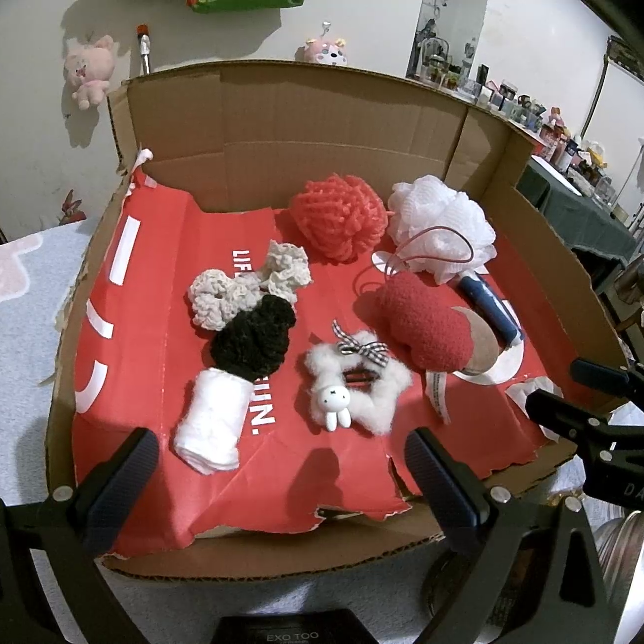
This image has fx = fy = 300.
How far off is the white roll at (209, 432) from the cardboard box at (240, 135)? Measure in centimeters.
21.0 centimeters
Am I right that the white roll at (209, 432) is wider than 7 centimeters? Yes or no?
no
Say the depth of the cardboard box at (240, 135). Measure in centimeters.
19.3 centimeters
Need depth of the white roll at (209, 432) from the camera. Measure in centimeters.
12.8 centimeters
